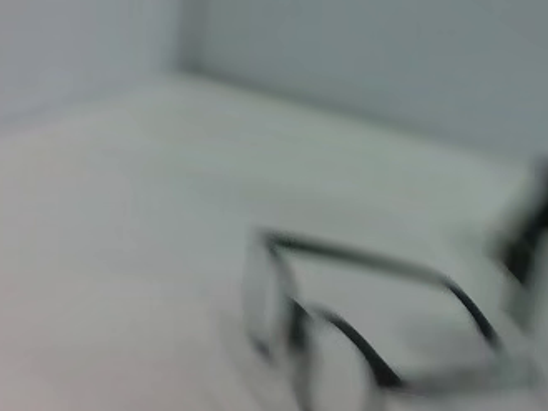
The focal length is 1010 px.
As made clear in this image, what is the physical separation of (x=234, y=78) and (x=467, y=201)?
12.20 inches

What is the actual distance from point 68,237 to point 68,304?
83 millimetres

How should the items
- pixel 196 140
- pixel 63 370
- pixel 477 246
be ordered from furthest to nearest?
pixel 196 140, pixel 477 246, pixel 63 370

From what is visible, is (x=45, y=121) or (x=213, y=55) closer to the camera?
(x=45, y=121)

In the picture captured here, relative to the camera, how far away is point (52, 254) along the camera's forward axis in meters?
0.584

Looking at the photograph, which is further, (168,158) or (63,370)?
(168,158)

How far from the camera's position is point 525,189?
849 mm

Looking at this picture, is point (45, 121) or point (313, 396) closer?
point (313, 396)

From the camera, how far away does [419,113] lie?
94.3cm

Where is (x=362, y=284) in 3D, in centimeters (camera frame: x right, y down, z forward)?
(5.4, 4.8, 61.6)

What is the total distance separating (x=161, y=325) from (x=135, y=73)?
439mm

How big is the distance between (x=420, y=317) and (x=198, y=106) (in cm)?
39.0

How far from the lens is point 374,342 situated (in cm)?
55.1

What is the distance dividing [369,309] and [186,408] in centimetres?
16.0

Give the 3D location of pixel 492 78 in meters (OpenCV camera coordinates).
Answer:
(0.198, -0.116, 0.908)

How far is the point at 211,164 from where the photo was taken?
0.773m

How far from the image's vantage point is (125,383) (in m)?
0.472

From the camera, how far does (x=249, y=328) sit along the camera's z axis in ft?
1.775

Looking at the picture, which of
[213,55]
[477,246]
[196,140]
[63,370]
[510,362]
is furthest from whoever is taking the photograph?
[213,55]

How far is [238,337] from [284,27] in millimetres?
505

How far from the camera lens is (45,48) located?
0.774 m

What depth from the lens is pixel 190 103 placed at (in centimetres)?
92.0

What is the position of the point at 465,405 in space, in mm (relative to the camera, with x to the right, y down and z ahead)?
(95, 99, 505)
